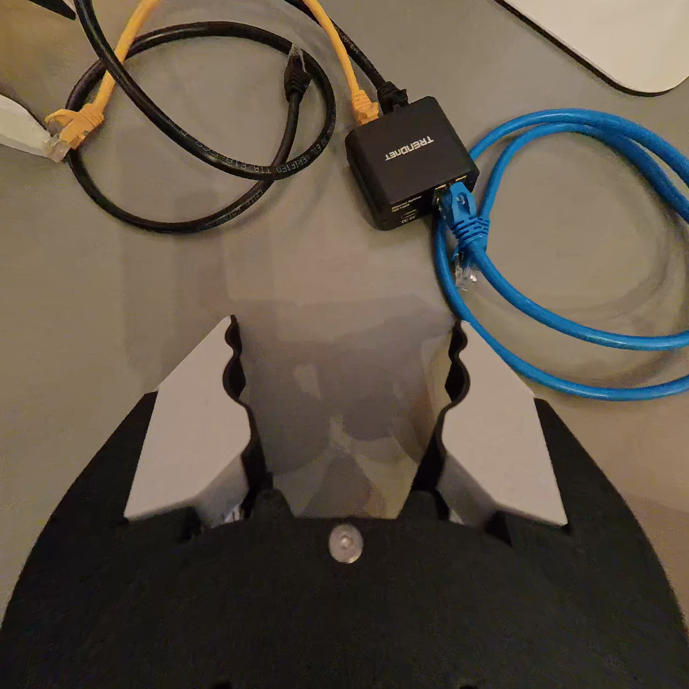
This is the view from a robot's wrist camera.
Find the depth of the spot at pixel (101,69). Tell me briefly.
Looks like 7.1 inches.
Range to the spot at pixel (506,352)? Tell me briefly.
It's 5.5 inches away.
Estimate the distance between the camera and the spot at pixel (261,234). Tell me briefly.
It's roughly 6.3 inches from the lens.
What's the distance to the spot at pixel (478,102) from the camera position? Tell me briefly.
I'd estimate 7.1 inches.
